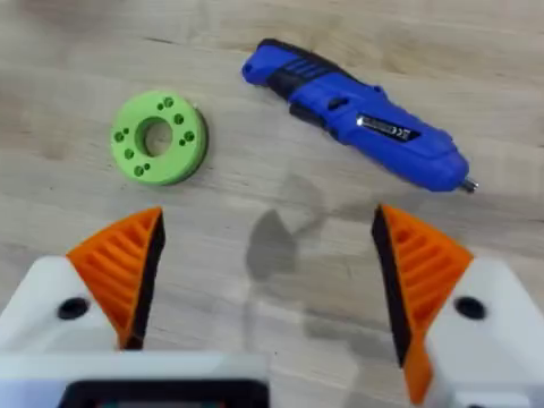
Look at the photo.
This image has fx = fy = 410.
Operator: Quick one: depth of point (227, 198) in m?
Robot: 0.388 m
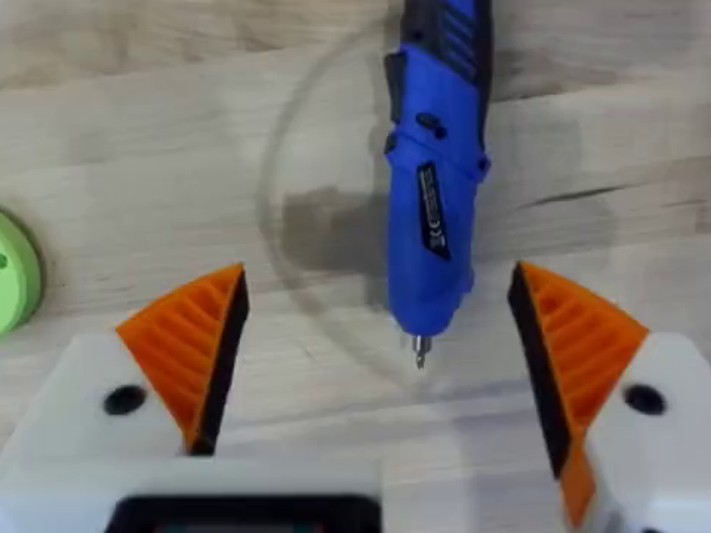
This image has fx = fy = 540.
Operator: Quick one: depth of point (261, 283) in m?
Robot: 0.336 m
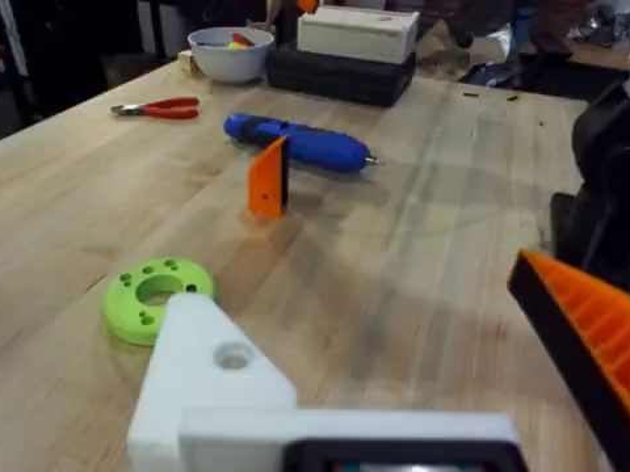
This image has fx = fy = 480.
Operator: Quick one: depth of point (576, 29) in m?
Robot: 1.756 m
